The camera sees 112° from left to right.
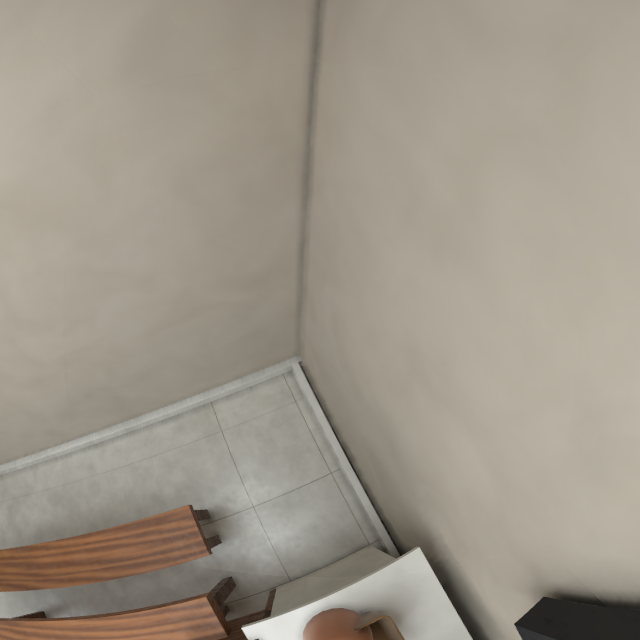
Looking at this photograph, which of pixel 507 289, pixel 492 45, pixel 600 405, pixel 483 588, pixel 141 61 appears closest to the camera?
pixel 492 45

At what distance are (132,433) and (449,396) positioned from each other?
213.4 centimetres

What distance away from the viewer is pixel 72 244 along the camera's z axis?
0.812 meters

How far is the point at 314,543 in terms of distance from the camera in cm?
171.2

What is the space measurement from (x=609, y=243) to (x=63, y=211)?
1208mm

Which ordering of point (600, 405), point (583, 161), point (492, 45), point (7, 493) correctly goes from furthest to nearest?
point (7, 493)
point (600, 405)
point (492, 45)
point (583, 161)

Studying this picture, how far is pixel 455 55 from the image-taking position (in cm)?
36.7

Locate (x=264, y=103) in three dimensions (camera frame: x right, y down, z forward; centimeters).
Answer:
(-15.7, -61.1, 77.6)

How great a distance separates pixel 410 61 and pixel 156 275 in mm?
1065

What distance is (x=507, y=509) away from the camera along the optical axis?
63.0 centimetres

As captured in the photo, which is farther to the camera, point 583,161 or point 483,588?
point 483,588

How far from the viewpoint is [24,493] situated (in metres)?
1.543

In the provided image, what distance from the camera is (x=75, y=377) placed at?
1.308m

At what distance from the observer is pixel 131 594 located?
135.5 cm

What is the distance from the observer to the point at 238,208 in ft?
3.468

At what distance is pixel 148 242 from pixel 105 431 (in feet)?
5.394

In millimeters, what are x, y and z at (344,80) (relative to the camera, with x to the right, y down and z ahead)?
(60, -587, 652)

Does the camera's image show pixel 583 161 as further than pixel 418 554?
No

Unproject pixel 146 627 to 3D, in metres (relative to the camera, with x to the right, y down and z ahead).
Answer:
(-0.745, 1.320, 0.813)

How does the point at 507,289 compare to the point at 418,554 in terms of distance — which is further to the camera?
the point at 418,554

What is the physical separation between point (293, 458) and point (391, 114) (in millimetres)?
1975

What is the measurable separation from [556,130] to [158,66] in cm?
82.4

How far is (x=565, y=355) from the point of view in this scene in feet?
1.336
